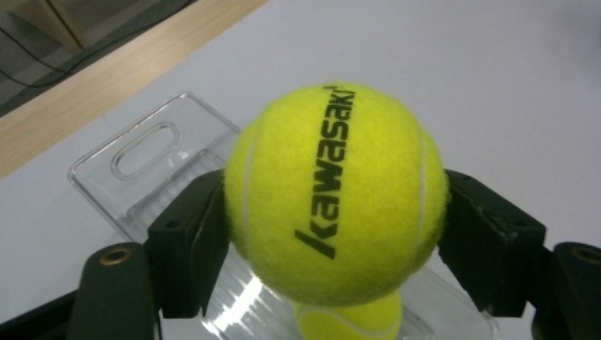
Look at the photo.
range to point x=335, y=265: 6.0 centimeters
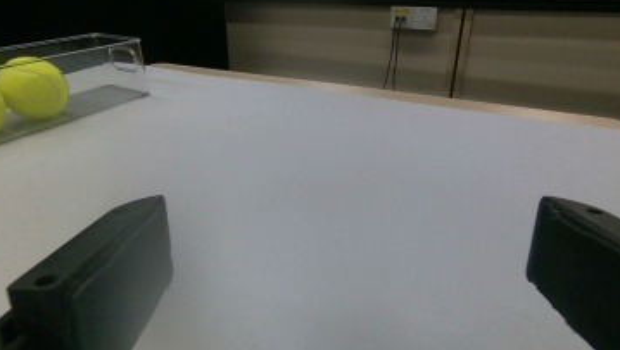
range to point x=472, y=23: 137.1 centimeters
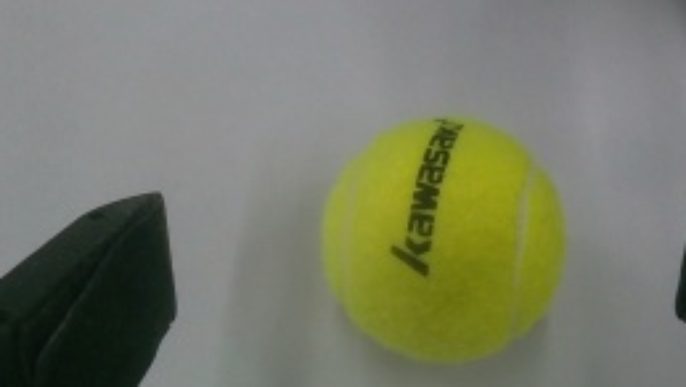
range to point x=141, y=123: 20.8 centimeters
